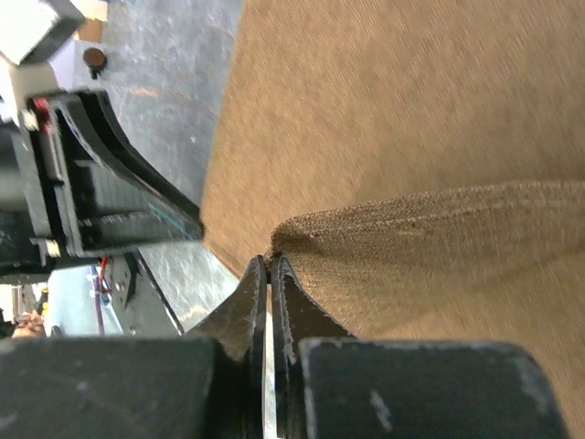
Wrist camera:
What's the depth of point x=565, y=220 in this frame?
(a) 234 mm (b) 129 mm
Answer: b
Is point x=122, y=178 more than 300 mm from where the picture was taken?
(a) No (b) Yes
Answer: a
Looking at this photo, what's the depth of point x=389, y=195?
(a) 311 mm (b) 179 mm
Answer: b
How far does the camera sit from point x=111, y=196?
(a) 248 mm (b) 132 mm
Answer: a
